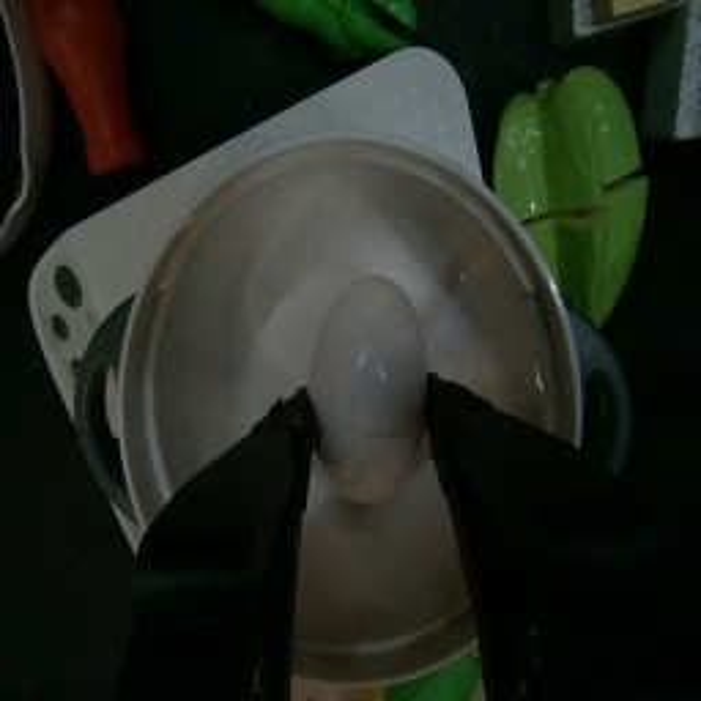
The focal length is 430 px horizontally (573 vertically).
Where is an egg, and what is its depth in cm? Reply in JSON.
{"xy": [371, 387], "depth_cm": 12.2}
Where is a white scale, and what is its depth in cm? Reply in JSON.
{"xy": [439, 97], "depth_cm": 14.3}
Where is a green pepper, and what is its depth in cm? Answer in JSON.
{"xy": [576, 168], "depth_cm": 13.9}
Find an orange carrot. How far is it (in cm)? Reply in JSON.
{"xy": [83, 86], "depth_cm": 14.4}
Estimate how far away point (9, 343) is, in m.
0.195
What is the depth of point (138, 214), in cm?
15.2
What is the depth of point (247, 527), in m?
0.075
